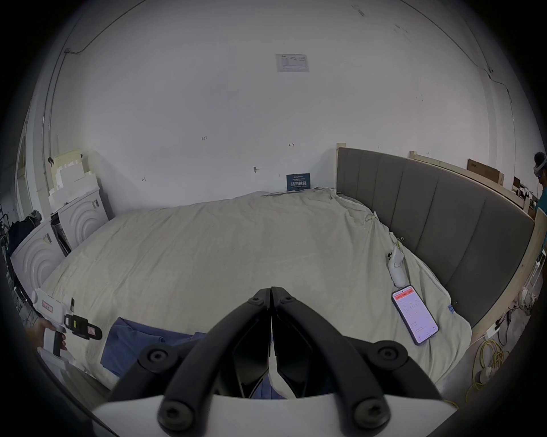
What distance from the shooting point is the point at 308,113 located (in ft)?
3.126

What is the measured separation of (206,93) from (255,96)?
354 mm

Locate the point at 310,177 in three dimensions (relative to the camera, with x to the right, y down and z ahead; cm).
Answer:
(27.0, -30.7, 116.5)

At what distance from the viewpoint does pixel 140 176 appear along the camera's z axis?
3.448 feet

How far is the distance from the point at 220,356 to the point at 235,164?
116.5cm

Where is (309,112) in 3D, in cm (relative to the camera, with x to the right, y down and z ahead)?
(24.5, -73.7, 95.2)

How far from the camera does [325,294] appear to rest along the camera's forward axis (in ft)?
1.208

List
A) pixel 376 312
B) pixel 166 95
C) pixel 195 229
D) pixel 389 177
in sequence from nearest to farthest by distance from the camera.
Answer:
pixel 376 312, pixel 389 177, pixel 195 229, pixel 166 95

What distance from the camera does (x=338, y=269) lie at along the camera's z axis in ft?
1.415

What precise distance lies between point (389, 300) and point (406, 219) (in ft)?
0.941

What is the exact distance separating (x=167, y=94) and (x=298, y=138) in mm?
1065

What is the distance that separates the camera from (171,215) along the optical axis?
37.05 inches

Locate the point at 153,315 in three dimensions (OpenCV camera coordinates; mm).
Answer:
(-333, 267, 314)

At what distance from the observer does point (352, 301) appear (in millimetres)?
334

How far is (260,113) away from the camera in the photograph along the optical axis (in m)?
0.943

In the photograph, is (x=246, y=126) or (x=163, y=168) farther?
(x=163, y=168)

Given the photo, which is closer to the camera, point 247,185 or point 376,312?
point 376,312

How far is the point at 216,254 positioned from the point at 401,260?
0.613 metres

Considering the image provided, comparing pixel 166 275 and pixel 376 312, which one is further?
pixel 166 275

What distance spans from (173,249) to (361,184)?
92.3cm

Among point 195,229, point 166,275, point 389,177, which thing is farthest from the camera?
point 195,229

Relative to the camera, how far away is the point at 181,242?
0.626 metres

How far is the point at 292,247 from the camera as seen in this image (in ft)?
1.792
